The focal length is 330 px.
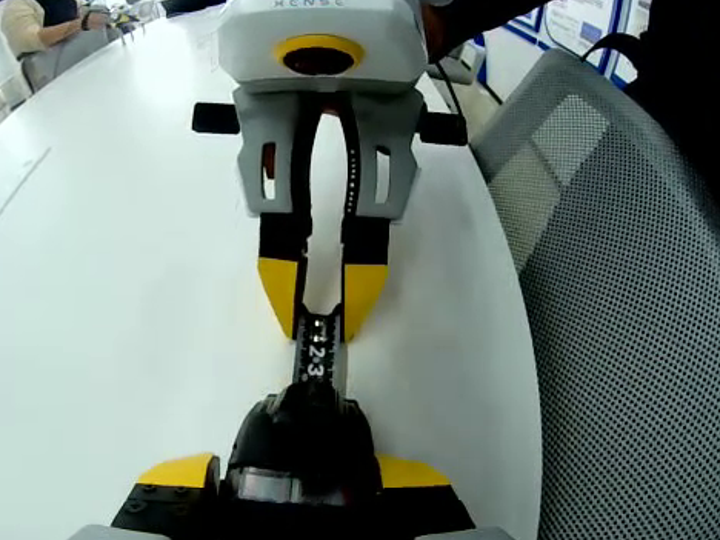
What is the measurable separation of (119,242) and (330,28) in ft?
0.77

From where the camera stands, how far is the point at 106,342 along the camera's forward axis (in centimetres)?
16.2

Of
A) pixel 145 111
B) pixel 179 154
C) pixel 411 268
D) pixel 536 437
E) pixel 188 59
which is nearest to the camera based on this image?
pixel 536 437

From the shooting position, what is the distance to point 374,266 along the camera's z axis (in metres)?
0.16

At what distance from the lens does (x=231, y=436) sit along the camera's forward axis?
0.14m

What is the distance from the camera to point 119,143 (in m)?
0.30

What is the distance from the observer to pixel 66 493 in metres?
0.10

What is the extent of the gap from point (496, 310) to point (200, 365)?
0.20m

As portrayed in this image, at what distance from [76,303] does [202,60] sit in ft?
1.77

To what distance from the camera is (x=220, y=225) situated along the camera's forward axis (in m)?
0.23

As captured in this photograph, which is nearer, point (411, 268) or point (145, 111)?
point (411, 268)

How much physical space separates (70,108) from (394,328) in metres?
0.73

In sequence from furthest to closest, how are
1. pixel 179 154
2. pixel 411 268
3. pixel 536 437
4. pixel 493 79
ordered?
pixel 493 79
pixel 179 154
pixel 411 268
pixel 536 437

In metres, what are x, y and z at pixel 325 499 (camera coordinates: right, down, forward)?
(-0.006, 0.056, 0.066)

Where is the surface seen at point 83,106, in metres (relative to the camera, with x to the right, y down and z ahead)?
(-0.499, -0.343, 0.395)

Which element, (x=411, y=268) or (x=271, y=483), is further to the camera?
(x=411, y=268)

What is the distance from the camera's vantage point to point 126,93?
40.7 cm

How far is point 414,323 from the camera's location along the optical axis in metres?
0.20

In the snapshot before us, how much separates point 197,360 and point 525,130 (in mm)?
350

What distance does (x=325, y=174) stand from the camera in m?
0.27

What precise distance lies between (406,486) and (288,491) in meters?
0.04

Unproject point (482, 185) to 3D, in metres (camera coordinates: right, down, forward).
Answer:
(0.119, -0.083, 0.292)

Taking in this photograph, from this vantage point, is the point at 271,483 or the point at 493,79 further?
the point at 493,79
